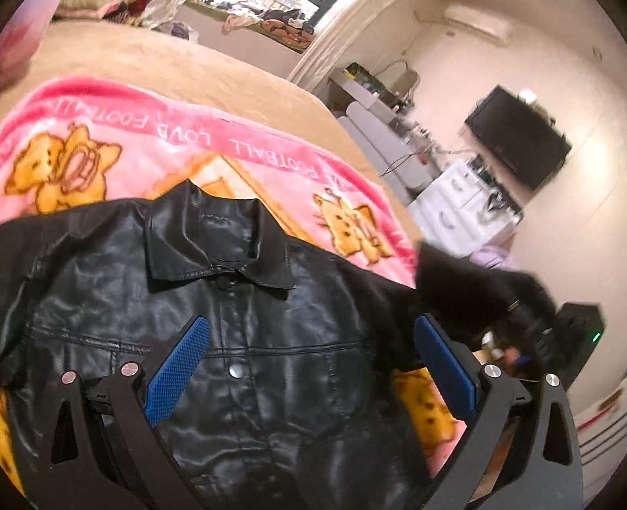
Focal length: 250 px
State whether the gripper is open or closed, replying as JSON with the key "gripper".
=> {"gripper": "open"}
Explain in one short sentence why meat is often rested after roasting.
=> Resting lets the juices settle so the meat stays moist when it is sliced.
In terms of distance to the camera, which is greater: point (116,340) or the pink cartoon blanket at (269,151)? Format: JSON
=> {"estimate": "pink cartoon blanket at (269,151)"}
which one is more distant the black leather jacket at (245,249) or the beige bed at (167,61)
Format: JSON
=> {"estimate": "beige bed"}
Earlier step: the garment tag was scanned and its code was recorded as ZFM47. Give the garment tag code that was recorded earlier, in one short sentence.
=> The recorded garment tag code was ZFM47.
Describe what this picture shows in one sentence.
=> A gripper with blue pads is held over a black leather jacket laid on a pink cartoon blanket on a bed, with a wall-mounted television and a white drawer unit in the background.
